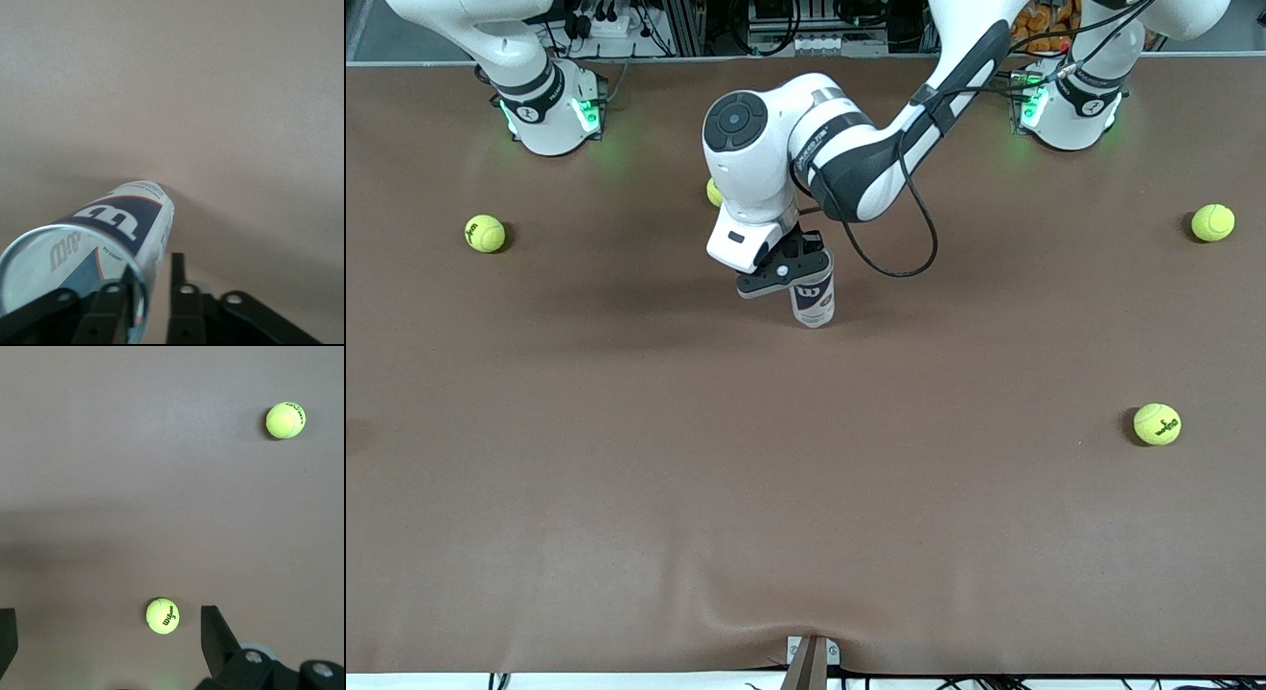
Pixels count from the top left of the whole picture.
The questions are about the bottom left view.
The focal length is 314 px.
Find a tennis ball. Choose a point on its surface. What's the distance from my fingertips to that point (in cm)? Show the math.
Where the fingertips would meet: at (109, 611), depth ≈ 16.4 cm
Tennis ball: at (163, 615), depth ≈ 62.3 cm
Forward = object depth - fingertip depth = 62.3 - 16.4 = 45.9 cm
Right of the fingertips ≈ 7.7 cm
Down from the fingertips ≈ 17.6 cm
Straight-line distance = √(forward² + right² + down²) = √(45.9² + 7.7² + 17.6²) = 49.8 cm
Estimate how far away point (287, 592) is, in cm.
66.7
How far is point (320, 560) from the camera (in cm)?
65.5
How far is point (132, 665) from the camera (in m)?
0.702
